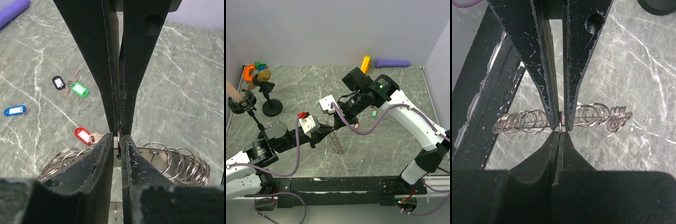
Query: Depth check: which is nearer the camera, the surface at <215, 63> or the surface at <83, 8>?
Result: The surface at <83, 8>
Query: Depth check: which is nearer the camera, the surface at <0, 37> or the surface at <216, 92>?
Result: The surface at <216, 92>
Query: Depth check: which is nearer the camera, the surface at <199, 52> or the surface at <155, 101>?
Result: The surface at <155, 101>
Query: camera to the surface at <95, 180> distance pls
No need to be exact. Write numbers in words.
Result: Eight centimetres
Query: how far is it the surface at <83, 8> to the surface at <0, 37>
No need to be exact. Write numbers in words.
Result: Seventy-two centimetres
